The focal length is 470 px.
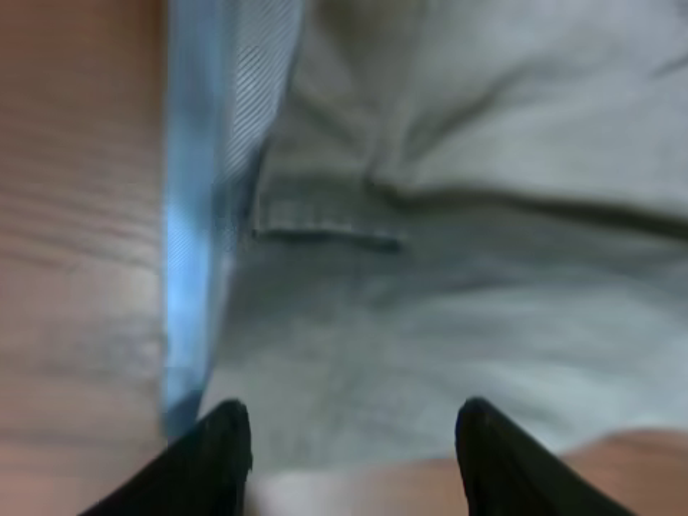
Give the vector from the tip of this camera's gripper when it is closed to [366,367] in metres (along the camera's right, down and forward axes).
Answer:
(0.009, 0.014, 0.108)

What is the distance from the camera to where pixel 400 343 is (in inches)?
7.95

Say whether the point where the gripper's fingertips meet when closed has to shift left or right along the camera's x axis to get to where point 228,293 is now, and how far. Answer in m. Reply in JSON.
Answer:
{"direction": "left", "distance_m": 0.045}

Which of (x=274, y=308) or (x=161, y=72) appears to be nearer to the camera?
(x=161, y=72)

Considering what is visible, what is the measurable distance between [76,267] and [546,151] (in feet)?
0.603

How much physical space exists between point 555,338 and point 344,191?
0.417ft

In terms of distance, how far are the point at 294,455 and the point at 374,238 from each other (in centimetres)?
10.7

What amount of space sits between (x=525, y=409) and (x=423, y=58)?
6.82 inches

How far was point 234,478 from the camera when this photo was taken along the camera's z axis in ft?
0.277

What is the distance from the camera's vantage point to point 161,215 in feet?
0.539

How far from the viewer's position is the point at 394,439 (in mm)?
220

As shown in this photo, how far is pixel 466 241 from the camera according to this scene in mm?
192

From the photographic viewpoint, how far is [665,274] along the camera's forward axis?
22.1cm

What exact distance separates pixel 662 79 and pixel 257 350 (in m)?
0.201

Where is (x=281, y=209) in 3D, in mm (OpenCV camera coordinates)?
(-23, -18, 171)

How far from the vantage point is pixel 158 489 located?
0.059m

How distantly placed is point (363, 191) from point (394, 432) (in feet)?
0.383

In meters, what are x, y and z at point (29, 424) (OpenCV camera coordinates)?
(-0.121, 0.064, 0.179)

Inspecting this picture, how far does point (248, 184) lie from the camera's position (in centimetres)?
16.6

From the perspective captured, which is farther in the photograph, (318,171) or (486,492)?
(318,171)

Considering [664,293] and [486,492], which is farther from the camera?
[664,293]

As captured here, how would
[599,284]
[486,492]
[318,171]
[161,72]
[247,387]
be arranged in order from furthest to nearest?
[599,284], [247,387], [318,171], [161,72], [486,492]

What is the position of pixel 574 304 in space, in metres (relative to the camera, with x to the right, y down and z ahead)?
(0.107, 0.022, 0.214)

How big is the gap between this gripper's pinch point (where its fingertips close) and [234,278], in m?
0.095

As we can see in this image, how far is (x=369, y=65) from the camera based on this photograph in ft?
0.532

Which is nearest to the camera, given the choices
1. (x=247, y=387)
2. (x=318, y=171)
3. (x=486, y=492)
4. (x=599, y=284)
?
(x=486, y=492)

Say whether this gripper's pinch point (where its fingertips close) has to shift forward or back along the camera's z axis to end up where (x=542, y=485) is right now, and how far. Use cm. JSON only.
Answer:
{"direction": "back", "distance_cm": 3.6}
